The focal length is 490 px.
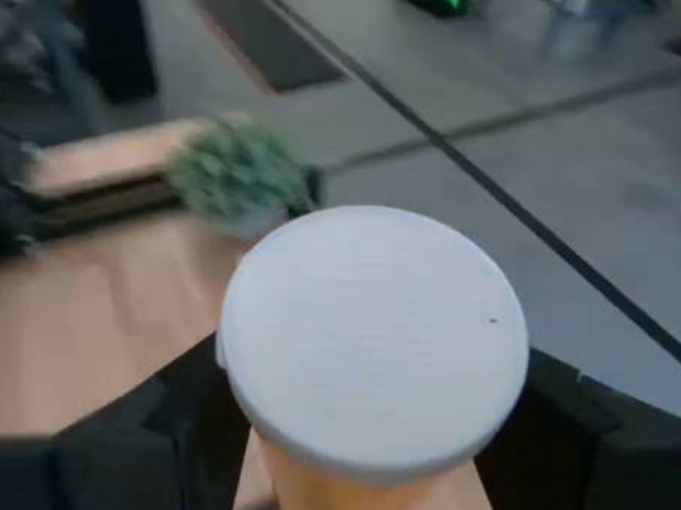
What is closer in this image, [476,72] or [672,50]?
[476,72]

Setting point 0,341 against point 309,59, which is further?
point 309,59

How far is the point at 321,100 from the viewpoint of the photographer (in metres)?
2.48

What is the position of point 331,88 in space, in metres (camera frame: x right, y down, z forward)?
(-0.052, -0.878, 2.572)

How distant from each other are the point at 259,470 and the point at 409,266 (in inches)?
15.19

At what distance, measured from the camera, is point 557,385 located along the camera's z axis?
0.241ft

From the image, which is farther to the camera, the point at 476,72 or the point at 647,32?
the point at 647,32

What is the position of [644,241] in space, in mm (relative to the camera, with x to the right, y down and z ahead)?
(1163, -52, 1919)

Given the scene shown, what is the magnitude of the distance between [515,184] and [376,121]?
72.2 cm

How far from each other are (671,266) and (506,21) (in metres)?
2.23

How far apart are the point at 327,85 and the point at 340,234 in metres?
2.66

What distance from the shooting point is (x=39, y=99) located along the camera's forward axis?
80.43 inches

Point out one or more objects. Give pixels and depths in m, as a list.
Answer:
- orange medicine bottle (368, 349): 0.076 m

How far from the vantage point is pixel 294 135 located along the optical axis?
2.25 metres

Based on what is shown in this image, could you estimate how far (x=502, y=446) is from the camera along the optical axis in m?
0.09

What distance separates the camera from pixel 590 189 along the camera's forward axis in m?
2.13

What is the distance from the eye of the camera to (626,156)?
2329 mm

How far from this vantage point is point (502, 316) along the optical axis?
0.263 ft
